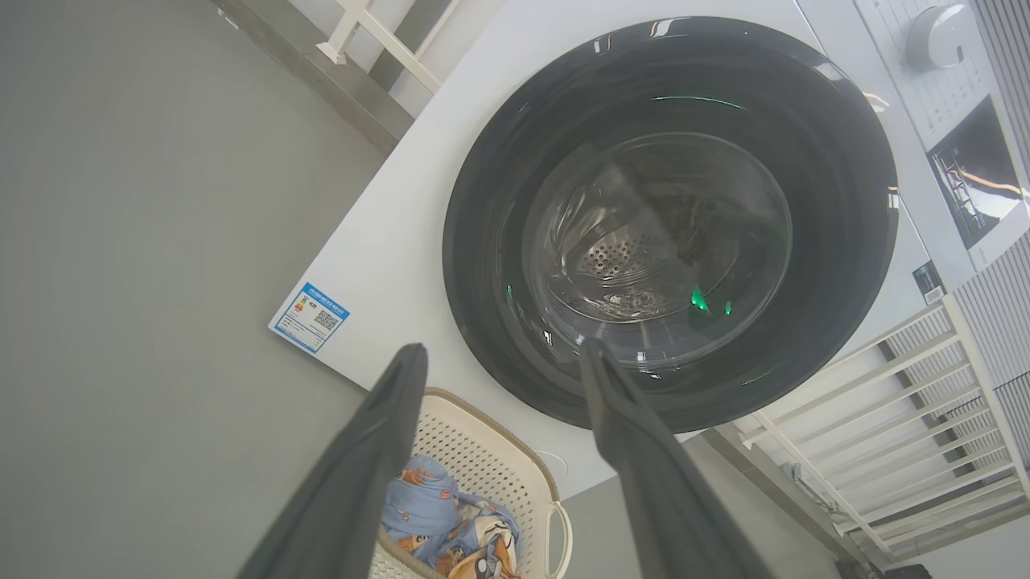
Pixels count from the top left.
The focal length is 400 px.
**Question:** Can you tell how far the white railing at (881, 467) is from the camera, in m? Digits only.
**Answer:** 1.954

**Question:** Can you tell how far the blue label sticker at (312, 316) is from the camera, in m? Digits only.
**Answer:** 0.535

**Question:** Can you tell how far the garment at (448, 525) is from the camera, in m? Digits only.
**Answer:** 0.529

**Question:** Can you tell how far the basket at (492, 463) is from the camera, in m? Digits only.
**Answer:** 0.629

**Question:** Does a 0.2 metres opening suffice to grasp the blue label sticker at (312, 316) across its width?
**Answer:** Yes.

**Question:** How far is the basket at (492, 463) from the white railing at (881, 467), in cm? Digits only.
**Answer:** 239.6

